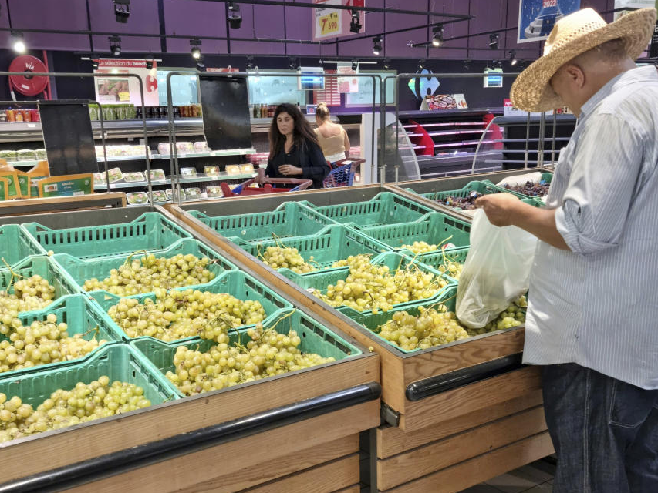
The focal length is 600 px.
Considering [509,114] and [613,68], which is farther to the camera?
[509,114]

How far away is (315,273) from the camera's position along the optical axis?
2.80 meters

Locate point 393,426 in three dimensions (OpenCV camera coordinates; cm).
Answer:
(22, 60, 199)

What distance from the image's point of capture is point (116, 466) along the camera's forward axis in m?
1.57

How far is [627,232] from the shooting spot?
1.71 meters

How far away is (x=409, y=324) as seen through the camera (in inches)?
89.1

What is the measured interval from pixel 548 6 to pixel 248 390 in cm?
838

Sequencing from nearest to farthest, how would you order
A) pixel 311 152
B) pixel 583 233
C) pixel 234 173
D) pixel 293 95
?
pixel 583 233
pixel 311 152
pixel 234 173
pixel 293 95

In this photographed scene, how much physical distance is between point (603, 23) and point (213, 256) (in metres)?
1.93

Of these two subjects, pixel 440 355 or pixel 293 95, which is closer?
pixel 440 355

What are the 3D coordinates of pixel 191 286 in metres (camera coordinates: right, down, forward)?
(-0.59, 0.18, 2.59)

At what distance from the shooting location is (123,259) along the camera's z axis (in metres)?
3.01

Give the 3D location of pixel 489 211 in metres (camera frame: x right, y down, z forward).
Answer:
(0.52, -0.11, 1.92)

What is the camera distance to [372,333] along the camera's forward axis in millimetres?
2059

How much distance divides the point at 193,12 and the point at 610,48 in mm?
13820

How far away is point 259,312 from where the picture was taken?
2371 mm

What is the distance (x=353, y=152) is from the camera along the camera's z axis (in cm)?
935

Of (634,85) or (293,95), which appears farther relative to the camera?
(293,95)

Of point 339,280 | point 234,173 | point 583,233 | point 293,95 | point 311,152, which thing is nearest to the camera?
point 583,233

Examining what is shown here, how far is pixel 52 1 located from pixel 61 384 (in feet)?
42.1

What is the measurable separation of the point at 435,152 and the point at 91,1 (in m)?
8.01

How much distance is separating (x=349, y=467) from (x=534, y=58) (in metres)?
19.6

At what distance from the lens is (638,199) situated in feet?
5.51
